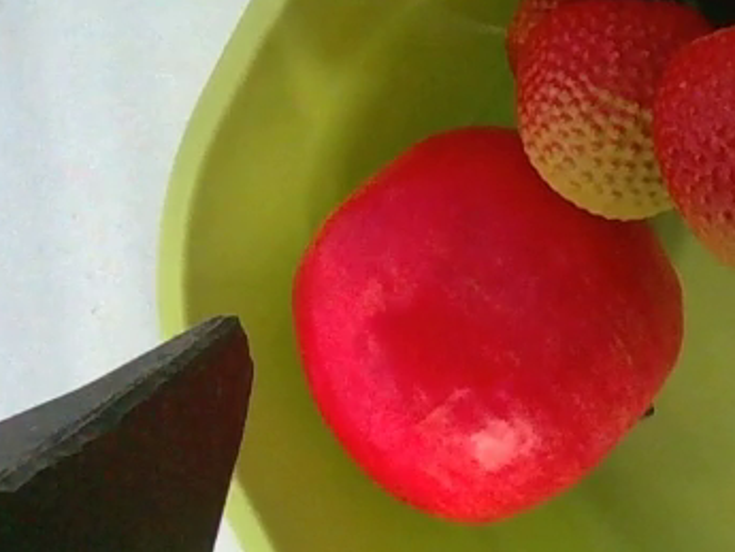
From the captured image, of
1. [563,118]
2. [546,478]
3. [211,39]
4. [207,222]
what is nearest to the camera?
[563,118]

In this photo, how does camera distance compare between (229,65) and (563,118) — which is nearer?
(563,118)

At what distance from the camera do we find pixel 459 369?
0.163 m

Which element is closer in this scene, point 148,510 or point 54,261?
point 148,510

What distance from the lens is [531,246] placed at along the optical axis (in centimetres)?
16.0

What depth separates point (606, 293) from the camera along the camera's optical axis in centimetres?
15.9

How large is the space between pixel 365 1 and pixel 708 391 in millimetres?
114

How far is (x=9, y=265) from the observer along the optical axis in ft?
1.181

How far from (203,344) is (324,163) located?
70 millimetres

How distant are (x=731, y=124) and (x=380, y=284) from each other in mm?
73

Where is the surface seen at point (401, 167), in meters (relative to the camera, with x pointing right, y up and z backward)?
(0.007, 0.021, -0.176)

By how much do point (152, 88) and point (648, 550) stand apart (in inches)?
8.32

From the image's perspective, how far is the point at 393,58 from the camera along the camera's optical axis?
191 millimetres

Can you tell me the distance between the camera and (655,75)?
0.139 metres

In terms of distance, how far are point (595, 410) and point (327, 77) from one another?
8.4 centimetres

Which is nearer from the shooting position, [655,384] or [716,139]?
[716,139]

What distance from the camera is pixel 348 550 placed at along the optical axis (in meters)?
0.185

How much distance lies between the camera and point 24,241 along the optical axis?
0.355 meters

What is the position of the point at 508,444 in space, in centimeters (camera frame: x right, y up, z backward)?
(2.6, -3.0, -16.3)

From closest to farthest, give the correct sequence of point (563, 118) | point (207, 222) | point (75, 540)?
1. point (75, 540)
2. point (563, 118)
3. point (207, 222)

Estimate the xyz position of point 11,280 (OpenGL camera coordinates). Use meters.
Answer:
(-0.127, -0.001, -0.360)

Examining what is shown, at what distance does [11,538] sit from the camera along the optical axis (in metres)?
0.088

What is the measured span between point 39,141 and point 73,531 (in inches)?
10.80
